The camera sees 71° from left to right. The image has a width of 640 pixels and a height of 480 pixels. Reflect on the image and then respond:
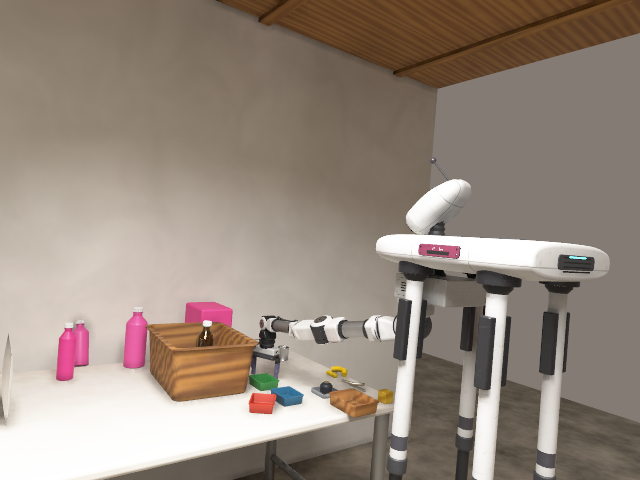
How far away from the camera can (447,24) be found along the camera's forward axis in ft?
7.889

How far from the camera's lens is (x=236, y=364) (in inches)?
68.39

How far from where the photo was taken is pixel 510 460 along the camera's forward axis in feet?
9.989

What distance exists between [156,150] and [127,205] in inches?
11.95

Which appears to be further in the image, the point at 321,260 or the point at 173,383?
the point at 321,260

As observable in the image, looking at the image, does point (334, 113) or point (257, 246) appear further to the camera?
point (334, 113)

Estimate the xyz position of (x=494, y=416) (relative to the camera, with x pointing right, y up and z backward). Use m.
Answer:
(0.412, -0.417, -1.067)

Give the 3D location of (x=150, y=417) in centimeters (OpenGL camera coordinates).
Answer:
(-55.8, -58.4, -148.6)

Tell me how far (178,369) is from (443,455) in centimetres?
218.7

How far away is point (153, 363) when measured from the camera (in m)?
1.872

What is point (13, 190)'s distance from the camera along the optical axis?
187.4 cm

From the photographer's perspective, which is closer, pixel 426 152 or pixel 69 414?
pixel 69 414

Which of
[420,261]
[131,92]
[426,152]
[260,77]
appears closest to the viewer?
[420,261]

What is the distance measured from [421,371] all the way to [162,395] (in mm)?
3871

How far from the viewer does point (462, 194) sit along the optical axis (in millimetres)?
1364

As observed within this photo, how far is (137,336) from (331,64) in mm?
1929

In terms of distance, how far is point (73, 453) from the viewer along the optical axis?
48.01 inches

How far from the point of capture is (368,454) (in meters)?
2.970

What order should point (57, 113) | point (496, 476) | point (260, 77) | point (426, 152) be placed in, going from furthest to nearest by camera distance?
point (426, 152) > point (496, 476) > point (260, 77) > point (57, 113)

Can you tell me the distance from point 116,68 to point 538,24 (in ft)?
6.817

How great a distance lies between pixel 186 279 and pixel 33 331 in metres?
0.693

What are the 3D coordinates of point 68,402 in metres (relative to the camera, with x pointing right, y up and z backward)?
(-0.866, -0.559, -1.555)

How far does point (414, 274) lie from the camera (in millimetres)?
1267
